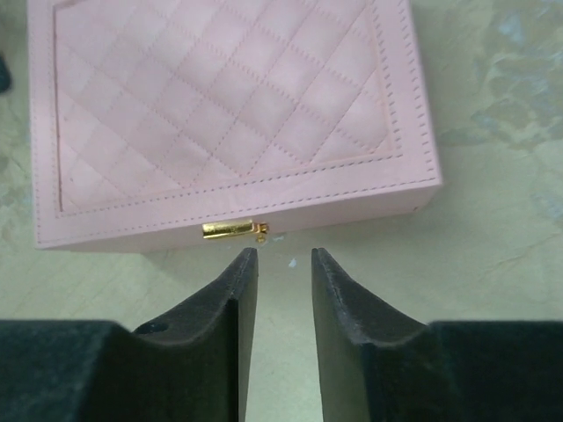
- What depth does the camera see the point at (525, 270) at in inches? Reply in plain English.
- 10.0 inches from the camera.
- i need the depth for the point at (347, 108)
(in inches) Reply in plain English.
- Approximately 7.4 inches.
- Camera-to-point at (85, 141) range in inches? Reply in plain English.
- 8.8 inches, roughly.
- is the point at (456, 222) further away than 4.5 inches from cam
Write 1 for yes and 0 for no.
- 1
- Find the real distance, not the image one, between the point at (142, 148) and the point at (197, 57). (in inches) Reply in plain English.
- My estimate is 2.3 inches.
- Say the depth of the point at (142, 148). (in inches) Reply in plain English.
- 8.4 inches from the camera.
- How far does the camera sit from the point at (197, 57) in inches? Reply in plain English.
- 8.4 inches.
